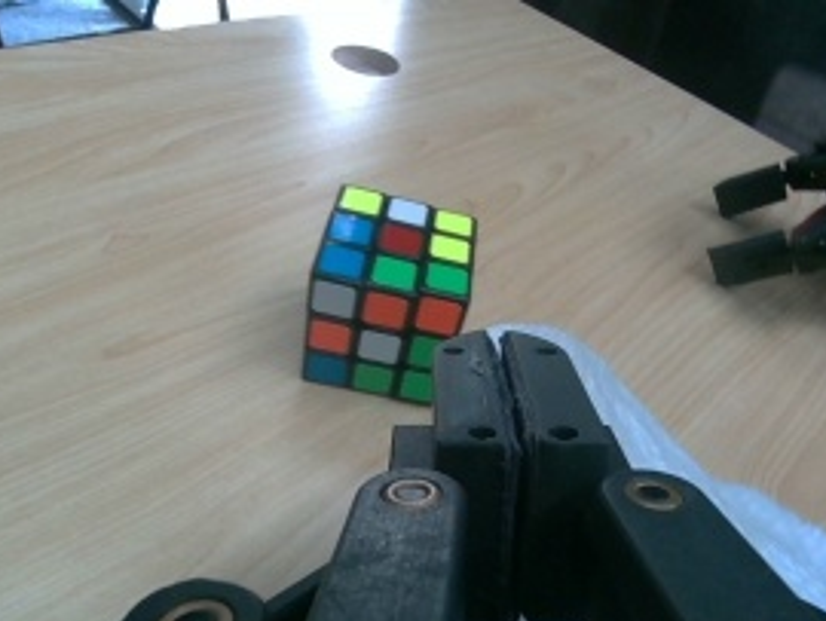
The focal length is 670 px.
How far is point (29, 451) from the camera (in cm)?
22.0
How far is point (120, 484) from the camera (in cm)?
21.8
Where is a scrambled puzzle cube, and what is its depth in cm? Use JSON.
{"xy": [393, 264], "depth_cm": 23.5}
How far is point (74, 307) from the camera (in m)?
0.266
